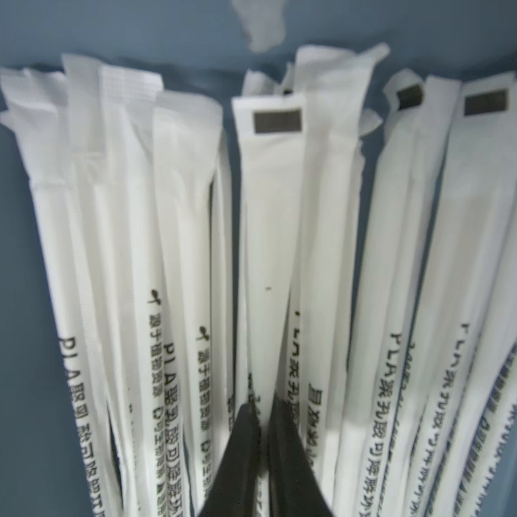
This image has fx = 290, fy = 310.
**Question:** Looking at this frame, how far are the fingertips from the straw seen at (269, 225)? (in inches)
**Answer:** 2.4 in

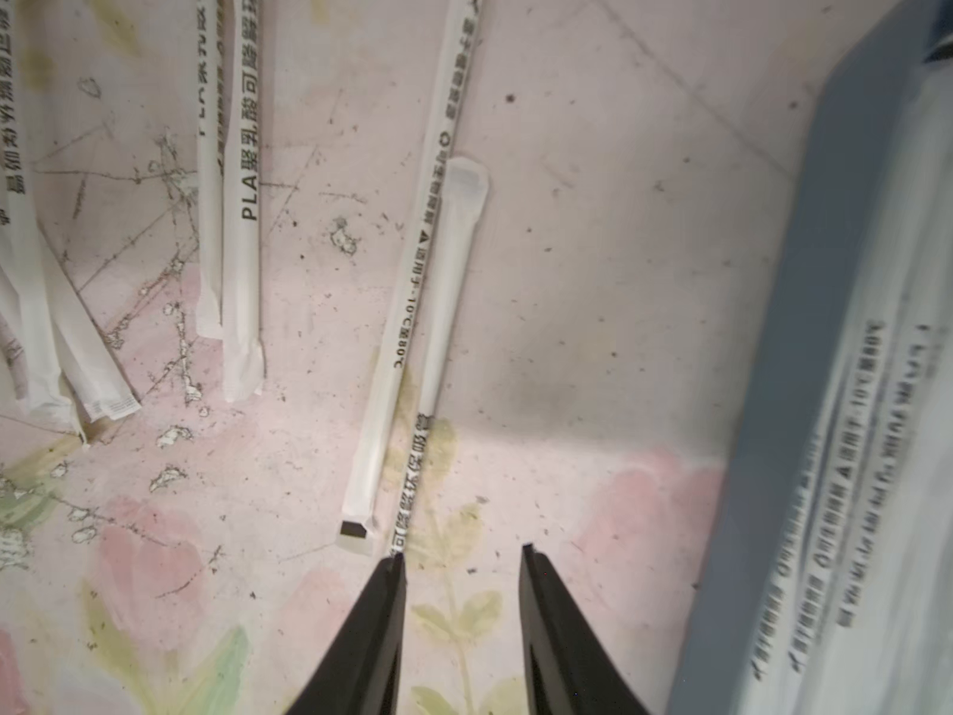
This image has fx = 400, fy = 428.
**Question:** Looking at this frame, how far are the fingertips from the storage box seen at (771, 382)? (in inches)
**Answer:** 4.4 in

